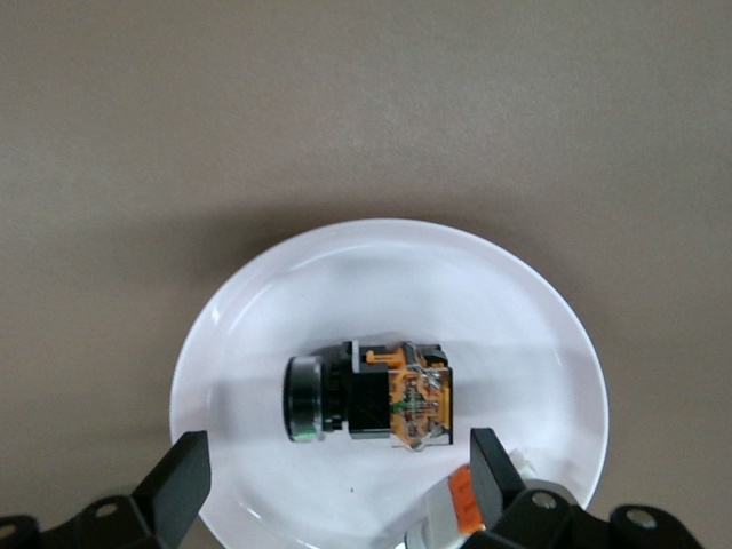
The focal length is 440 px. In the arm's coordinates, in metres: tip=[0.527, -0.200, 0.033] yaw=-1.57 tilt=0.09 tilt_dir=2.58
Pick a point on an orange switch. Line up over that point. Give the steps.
Orange switch: at (367, 395)
Going straight down, the gripper lands at: (342, 419)
Gap right in the image ≈ 0.009 m
Gap up in the image ≈ 0.010 m
Image right, in the arm's axes = (cos(yaw), sin(yaw)) = (cos(-1.57), sin(-1.57)) = (0.001, -1.000)
Image up, in the arm's axes = (-sin(yaw), cos(yaw)) = (1.000, 0.001)
Move = gap right × image right + gap up × image up = 0.009 × (0.001, -1.000) + 0.010 × (1.000, 0.001) = (0.010, -0.009) m
Goal = tip + move = (0.527, -0.200) + (0.010, -0.009) = (0.537, -0.209) m
Distance to move = √(0.010² + (-0.009)²) = 0.013 m
Lined up already (within 0.02 m)? 0.013 < 0.02, so yes
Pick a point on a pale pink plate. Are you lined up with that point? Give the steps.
Pale pink plate: at (458, 275)
Going straight down, the gripper lands at: (342, 419)
Gap right in the image ≈ 0.047 m
Gap up in the image ≈ 0.054 m
Image right, in the arm's axes = (cos(yaw), sin(yaw)) = (cos(-1.57), sin(-1.57)) = (0.001, -1.000)
Image up, in the arm's axes = (-sin(yaw), cos(yaw)) = (1.000, 0.001)
Move = gap right × image right + gap up × image up = 0.047 × (0.001, -1.000) + 0.054 × (1.000, 0.001) = (0.054, -0.047) m
Goal = tip + move = (0.527, -0.200) + (0.054, -0.047) = (0.581, -0.247) m
Distance to move = √(0.054² + (-0.047)²) = 0.072 m
Lined up (within 0.02 m)? 0.072 ≥ 0.02, so no
